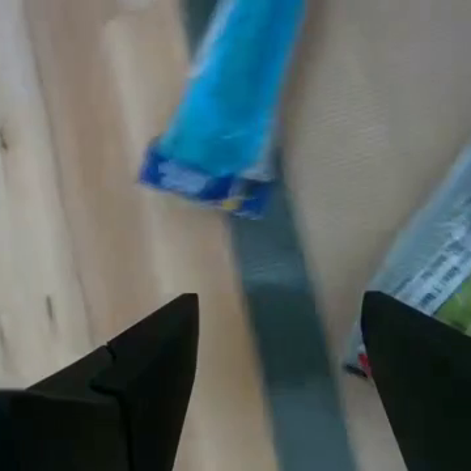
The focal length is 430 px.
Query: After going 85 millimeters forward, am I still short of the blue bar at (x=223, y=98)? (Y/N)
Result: N.
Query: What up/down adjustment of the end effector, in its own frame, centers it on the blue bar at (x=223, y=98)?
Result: 52 millimeters up.
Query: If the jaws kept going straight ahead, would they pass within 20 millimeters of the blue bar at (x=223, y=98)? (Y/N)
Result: N.
